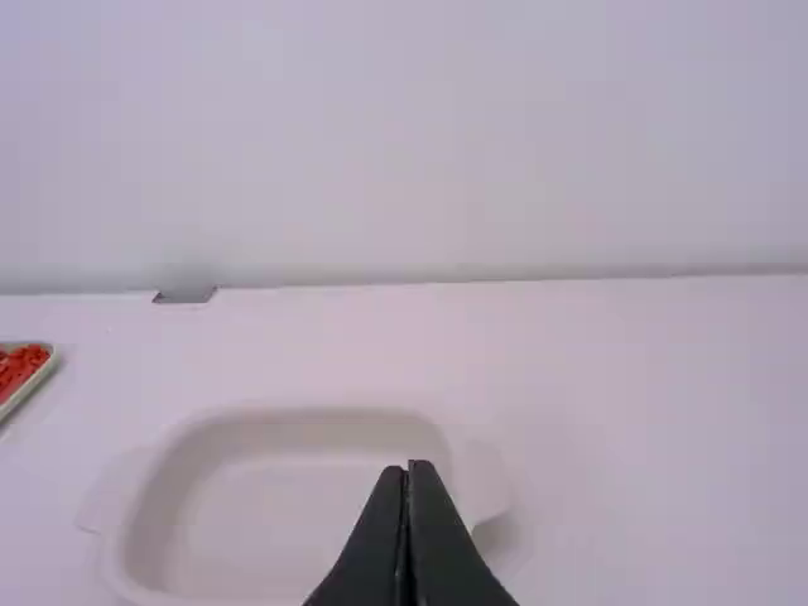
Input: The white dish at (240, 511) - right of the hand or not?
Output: No
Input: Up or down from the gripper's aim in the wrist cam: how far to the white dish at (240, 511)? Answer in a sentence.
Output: Relative to where the jaws point in the wrist view, the white dish at (240, 511) is 18.0 cm down.
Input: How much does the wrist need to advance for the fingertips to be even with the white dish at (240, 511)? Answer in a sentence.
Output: Along where the gripper points, the separation between its tips and the white dish at (240, 511) is 15.5 cm.
